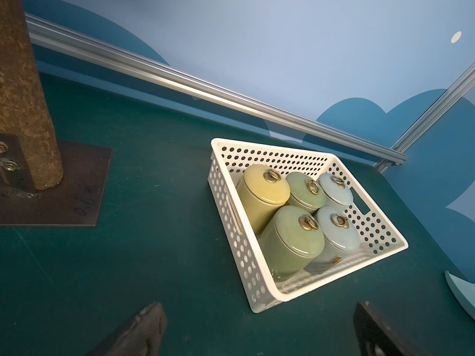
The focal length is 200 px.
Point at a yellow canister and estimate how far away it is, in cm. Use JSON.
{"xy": [264, 192], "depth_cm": 28.1}
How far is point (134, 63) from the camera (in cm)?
36.5
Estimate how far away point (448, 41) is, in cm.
53.6
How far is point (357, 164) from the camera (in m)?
0.741
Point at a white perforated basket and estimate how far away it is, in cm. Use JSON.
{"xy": [234, 155], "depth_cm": 36.2}
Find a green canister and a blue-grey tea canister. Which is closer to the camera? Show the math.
Green canister: at (291, 239), depth ~ 24.8 cm
Blue-grey tea canister: at (341, 234), depth ~ 28.7 cm
Compare the depths: 24.8 < 28.7
Answer: green canister
